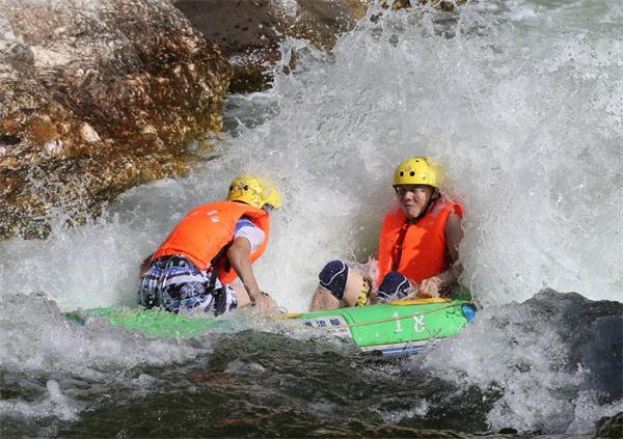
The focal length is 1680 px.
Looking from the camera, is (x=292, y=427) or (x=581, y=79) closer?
(x=292, y=427)

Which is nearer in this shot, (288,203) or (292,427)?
(292,427)

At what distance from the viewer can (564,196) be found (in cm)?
1553

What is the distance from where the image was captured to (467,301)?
13.1 metres

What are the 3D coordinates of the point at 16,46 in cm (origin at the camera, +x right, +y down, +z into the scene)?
(-319, -187, 1814)

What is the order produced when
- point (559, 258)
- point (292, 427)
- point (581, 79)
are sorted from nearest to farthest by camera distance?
point (292, 427) < point (559, 258) < point (581, 79)

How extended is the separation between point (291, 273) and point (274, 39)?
7.82 meters

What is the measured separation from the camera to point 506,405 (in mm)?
9344

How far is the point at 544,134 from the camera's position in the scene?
15.4 m

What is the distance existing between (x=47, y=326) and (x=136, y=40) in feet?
32.1

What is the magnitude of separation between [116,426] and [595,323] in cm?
365

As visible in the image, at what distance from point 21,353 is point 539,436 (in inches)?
133

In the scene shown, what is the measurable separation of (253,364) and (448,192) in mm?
4902

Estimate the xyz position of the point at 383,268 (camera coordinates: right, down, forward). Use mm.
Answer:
(633, 428, 14750)

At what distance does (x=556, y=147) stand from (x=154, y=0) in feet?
25.5

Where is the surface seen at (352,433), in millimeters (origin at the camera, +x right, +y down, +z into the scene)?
(208, 1083, 8516)

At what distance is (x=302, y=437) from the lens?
839 centimetres

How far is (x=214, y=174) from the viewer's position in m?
18.1

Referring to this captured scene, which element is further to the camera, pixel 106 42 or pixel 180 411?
pixel 106 42

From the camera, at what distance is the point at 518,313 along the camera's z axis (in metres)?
11.4

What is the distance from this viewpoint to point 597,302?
1155cm

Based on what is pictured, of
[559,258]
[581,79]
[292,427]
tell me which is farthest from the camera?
[581,79]

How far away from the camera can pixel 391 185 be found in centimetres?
1602
